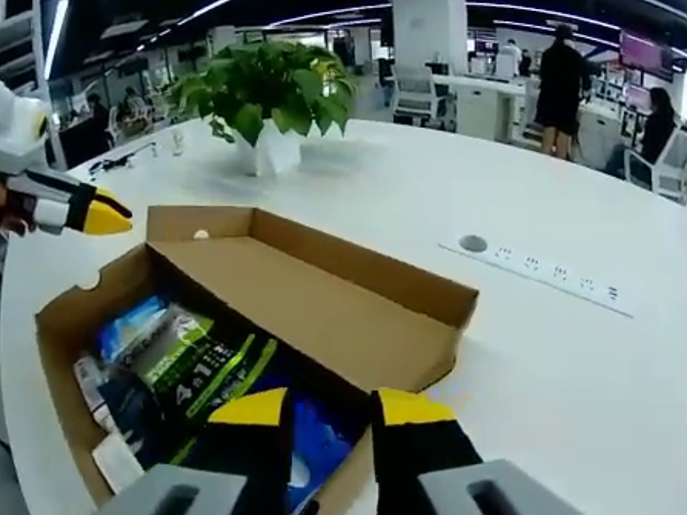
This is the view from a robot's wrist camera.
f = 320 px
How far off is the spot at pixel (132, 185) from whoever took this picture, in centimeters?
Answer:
Its depth is about 73.3 centimeters.
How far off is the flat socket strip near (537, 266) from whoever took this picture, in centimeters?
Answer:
Its depth is about 37.0 centimeters.
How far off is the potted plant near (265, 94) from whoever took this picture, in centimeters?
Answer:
Its depth is about 53.2 centimeters.
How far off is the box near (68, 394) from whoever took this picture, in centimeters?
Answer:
Its depth is about 17.2 centimeters.
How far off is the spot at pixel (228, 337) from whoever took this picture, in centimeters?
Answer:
Its depth is about 21.7 centimeters.
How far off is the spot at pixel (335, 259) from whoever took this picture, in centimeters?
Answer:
Its depth is about 34.7 centimeters.
